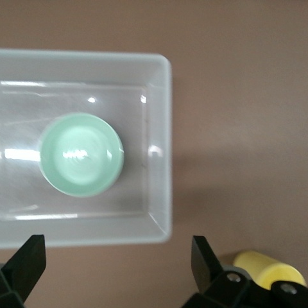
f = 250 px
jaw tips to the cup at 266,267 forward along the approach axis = 0.178m
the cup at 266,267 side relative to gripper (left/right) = right
